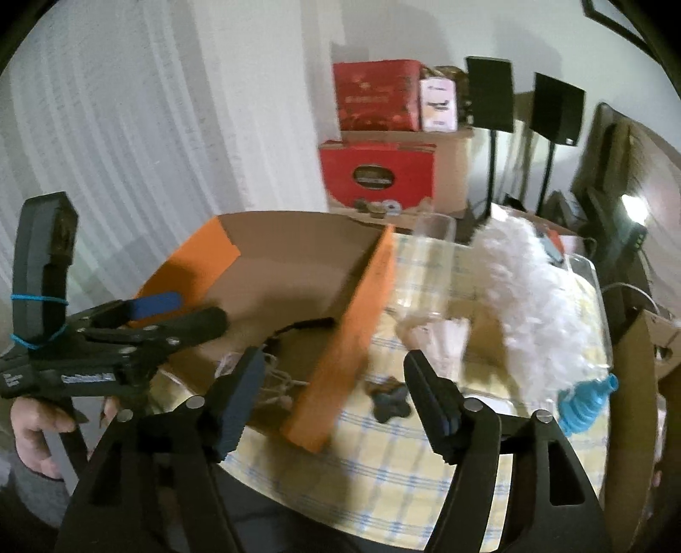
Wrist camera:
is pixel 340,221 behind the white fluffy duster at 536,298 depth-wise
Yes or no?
yes
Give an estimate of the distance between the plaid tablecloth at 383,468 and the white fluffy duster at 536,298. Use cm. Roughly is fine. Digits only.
20
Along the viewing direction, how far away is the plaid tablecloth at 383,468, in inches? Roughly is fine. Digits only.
8
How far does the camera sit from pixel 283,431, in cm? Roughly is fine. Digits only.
15
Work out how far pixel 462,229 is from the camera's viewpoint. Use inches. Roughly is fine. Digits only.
27
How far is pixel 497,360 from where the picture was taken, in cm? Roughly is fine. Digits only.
23
